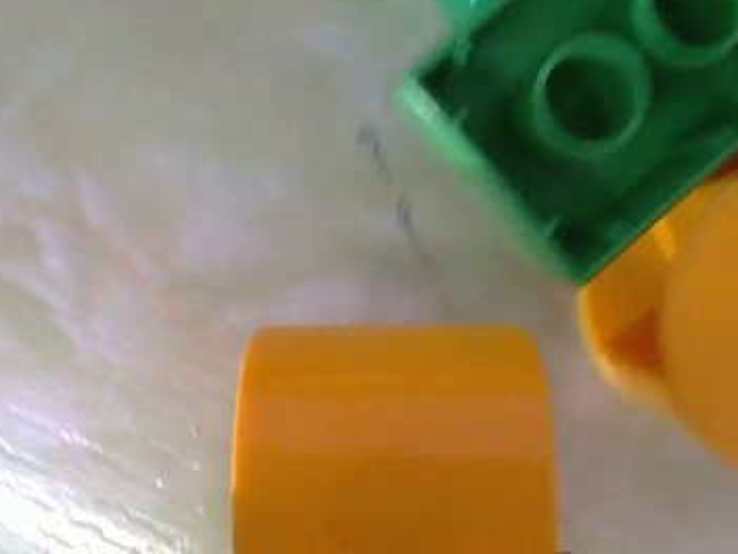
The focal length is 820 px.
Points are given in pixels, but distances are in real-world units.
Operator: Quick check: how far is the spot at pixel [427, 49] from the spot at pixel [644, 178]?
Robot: Around 4 centimetres.
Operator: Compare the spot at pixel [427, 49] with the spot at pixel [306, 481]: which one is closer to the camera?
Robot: The spot at pixel [306, 481].
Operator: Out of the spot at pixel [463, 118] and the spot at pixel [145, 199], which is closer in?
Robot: The spot at pixel [463, 118].
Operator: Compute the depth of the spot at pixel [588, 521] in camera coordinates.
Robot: Around 12 centimetres.
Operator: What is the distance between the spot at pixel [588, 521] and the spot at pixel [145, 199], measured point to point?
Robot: Around 8 centimetres.
